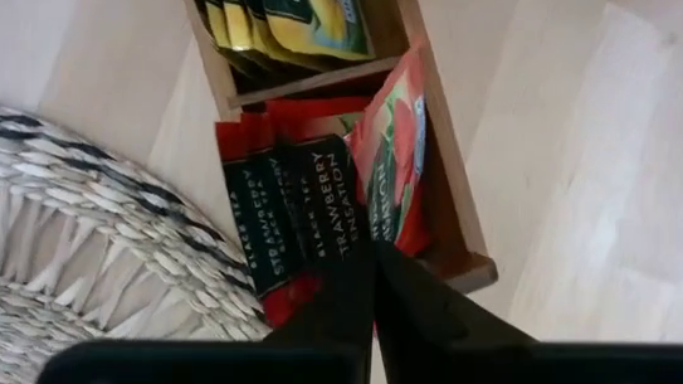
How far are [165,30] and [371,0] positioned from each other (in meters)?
0.089

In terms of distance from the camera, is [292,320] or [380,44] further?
[380,44]

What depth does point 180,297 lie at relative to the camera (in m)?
0.170

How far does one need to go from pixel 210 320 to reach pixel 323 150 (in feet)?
0.324

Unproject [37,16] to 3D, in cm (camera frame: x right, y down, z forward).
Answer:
(-12.5, -7.2, 16.3)

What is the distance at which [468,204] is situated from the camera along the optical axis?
14.8 cm

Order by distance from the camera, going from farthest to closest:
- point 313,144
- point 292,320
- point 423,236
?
point 423,236, point 313,144, point 292,320

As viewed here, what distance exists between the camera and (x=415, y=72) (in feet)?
0.443

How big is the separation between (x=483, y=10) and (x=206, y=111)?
141 mm

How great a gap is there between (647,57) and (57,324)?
12.22 inches

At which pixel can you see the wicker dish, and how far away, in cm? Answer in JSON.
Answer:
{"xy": [44, 273], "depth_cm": 16.1}

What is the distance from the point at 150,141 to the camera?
172 mm

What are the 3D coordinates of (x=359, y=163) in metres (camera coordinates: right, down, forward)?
(0.005, -0.008, 0.120)

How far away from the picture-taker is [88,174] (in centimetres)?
16.3

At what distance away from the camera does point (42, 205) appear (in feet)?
0.525

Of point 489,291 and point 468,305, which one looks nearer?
point 468,305

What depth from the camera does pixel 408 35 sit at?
14.3cm

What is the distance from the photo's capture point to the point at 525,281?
0.206 m
